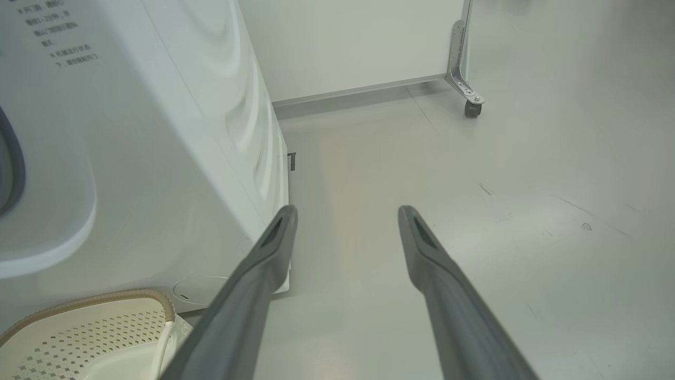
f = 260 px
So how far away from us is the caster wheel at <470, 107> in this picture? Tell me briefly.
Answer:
Approximately 29.1 inches.
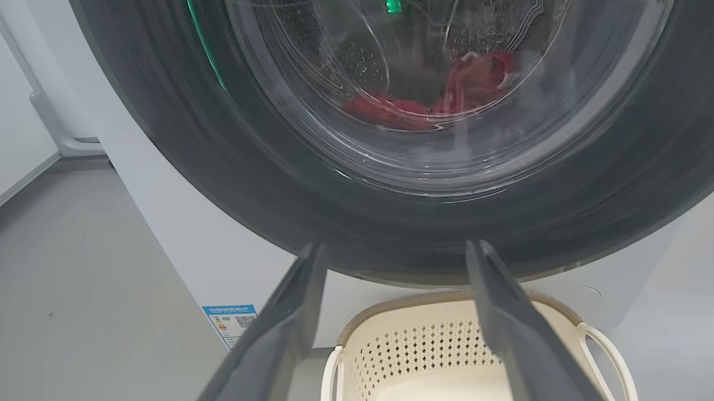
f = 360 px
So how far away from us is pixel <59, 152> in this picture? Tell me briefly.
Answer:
Approximately 39.6 inches.
